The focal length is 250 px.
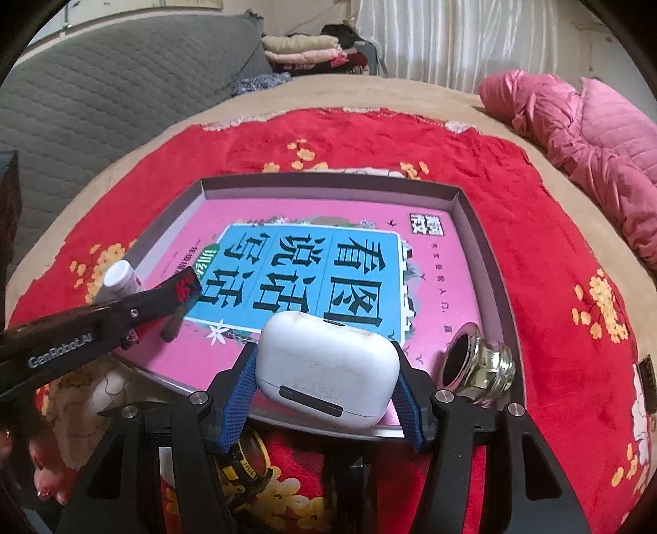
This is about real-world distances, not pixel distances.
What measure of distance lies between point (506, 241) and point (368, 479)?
249mm

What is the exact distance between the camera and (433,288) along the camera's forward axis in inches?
6.97

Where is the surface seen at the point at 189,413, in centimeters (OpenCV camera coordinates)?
(-4.3, 4.2, 6.5)

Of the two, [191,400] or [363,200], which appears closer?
[191,400]

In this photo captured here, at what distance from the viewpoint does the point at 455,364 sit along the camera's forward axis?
0.382ft

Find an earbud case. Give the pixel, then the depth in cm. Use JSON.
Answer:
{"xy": [329, 370], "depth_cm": 8.9}

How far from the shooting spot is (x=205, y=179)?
10.65 inches

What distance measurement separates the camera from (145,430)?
0.186 ft

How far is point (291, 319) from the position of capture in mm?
97

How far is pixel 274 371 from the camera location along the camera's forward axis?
0.096 m

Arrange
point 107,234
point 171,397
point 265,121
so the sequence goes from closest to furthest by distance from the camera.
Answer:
point 171,397, point 107,234, point 265,121

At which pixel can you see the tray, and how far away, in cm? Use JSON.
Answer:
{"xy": [476, 230], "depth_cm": 18.3}

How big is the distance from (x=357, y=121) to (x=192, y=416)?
0.487 meters

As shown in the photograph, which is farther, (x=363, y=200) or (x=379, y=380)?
(x=363, y=200)

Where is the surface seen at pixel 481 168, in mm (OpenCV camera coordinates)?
(242, -174, 306)

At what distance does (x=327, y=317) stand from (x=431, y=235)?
127 millimetres

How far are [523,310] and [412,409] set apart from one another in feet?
0.512

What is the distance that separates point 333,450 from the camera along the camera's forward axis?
0.113 metres

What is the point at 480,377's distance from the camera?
0.095m
